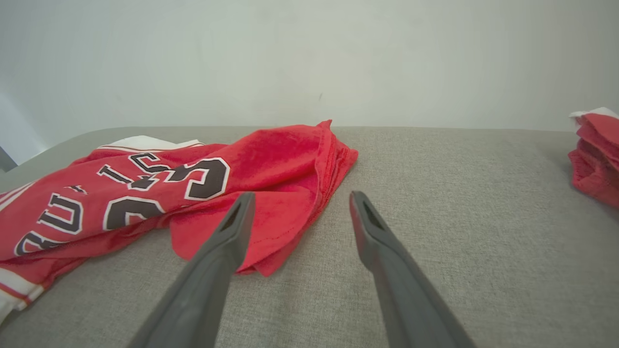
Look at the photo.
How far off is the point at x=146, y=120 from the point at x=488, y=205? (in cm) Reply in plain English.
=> It comes to 83.4 cm.
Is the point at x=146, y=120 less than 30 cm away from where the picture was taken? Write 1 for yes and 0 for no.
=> 0
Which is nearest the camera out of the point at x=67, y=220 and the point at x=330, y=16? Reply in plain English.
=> Should be the point at x=67, y=220.
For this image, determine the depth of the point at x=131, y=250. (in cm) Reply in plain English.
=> About 20.6 cm.
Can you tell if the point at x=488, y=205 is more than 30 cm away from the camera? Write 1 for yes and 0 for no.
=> 0
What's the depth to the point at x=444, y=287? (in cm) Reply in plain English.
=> 15.8 cm, roughly.
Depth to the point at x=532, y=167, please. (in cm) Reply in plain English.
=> Depth: 25.0 cm.
